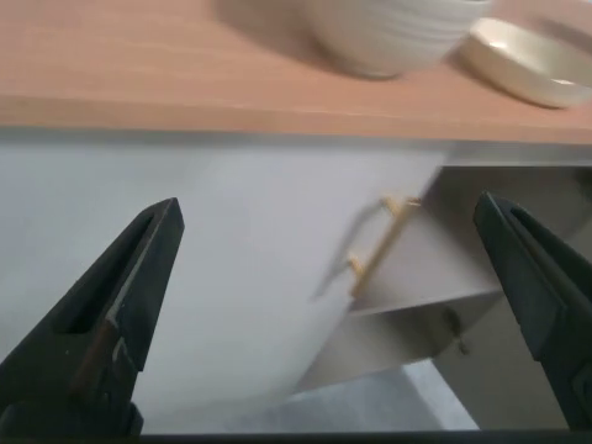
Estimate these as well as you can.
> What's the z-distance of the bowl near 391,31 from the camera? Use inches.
9.3
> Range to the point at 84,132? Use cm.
21.1
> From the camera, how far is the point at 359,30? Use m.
0.242
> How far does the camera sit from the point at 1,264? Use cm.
26.9
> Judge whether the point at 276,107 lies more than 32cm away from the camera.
Nope.
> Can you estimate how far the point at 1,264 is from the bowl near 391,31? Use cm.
29.2
